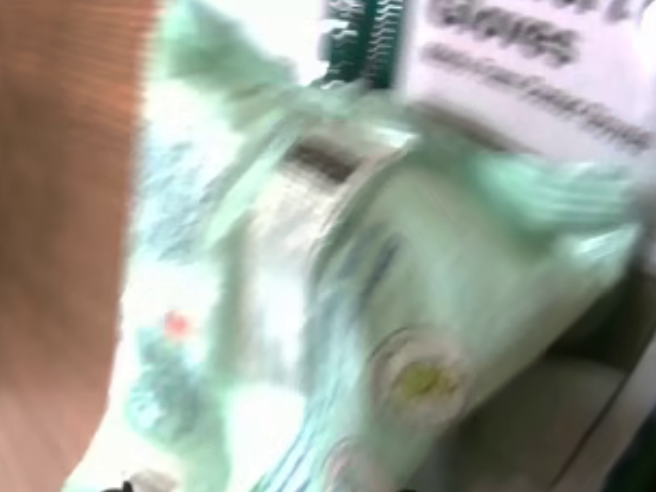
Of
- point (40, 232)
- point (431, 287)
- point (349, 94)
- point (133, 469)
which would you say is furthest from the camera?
point (40, 232)

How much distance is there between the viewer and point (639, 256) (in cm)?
8.8

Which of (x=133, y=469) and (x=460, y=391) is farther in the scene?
(x=133, y=469)

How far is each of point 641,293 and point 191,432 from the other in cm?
7.6

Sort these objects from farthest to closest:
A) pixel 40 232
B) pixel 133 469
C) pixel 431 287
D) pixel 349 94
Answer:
pixel 40 232 > pixel 133 469 > pixel 349 94 > pixel 431 287

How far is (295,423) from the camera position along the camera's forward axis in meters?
0.098

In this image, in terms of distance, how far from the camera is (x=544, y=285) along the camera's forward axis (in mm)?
85

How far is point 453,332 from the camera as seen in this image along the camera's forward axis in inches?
3.38

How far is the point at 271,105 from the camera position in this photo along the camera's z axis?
10.4 centimetres

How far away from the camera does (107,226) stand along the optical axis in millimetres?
235

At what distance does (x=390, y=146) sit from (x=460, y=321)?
2.4 cm

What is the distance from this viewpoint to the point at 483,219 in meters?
0.088

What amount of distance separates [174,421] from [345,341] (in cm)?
5.1

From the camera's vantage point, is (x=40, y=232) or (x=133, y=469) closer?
(x=133, y=469)

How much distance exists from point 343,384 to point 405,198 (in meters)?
0.025

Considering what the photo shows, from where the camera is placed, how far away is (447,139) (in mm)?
97

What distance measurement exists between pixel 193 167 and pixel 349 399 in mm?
43

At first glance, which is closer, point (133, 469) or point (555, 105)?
point (555, 105)

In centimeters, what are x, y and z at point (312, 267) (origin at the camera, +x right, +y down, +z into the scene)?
(-0.2, 0.3, 8.9)

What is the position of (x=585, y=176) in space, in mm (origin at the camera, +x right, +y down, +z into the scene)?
(31, -8, 88)

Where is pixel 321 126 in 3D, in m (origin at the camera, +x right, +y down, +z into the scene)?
(-0.001, -0.017, 0.099)

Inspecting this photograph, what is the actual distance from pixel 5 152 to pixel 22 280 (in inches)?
2.42

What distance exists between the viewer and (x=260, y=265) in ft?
0.315
